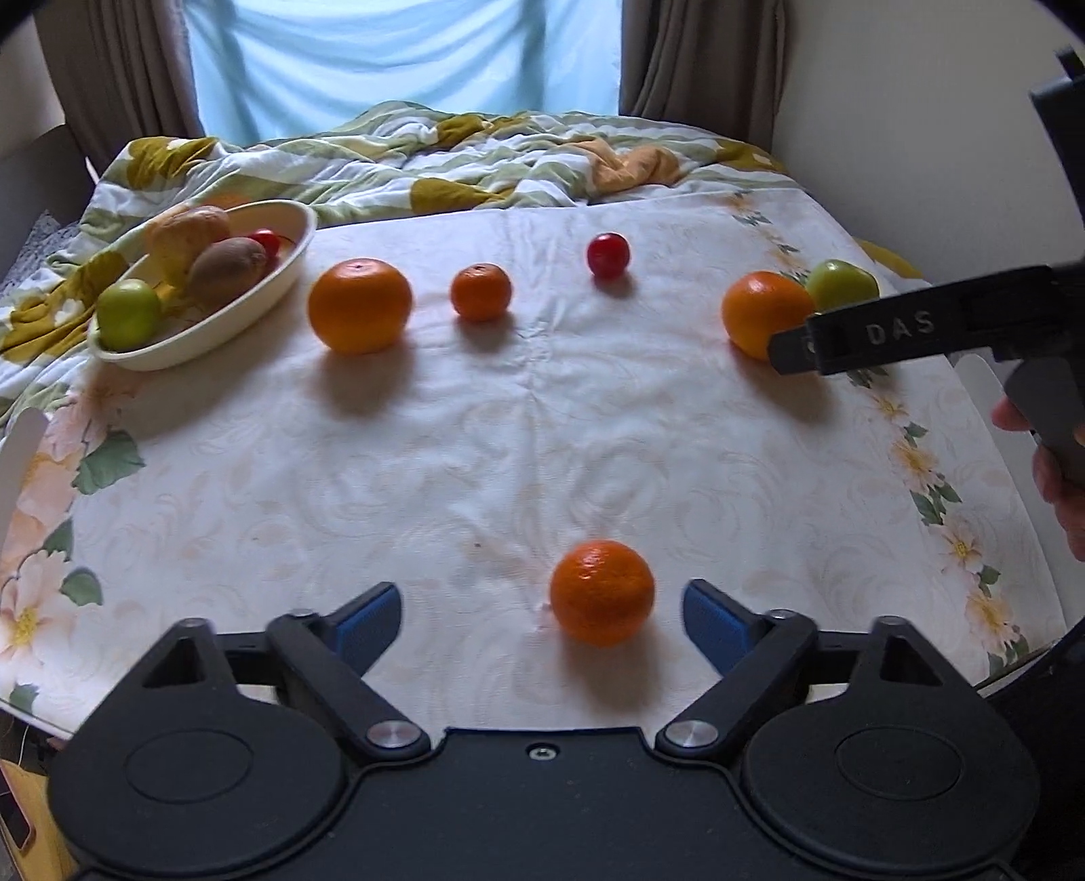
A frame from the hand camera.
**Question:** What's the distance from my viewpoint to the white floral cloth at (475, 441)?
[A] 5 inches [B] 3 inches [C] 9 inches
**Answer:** [C]

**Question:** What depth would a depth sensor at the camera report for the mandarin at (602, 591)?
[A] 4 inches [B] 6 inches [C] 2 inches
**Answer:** [B]

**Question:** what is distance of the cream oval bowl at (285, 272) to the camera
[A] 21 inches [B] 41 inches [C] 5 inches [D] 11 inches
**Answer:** [D]

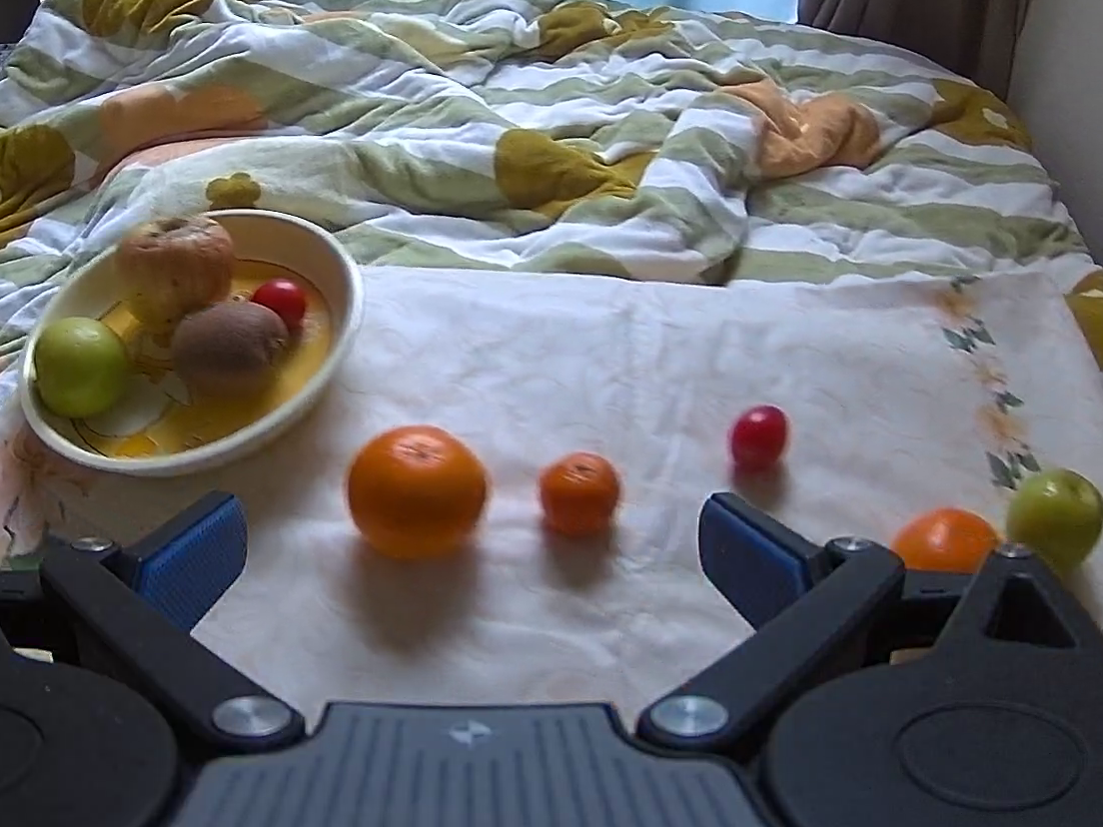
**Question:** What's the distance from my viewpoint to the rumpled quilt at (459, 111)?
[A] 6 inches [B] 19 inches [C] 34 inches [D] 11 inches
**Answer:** [C]

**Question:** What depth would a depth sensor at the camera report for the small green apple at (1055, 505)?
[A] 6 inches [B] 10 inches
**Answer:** [B]

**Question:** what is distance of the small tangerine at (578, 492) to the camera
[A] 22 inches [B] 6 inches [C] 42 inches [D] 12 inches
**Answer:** [D]

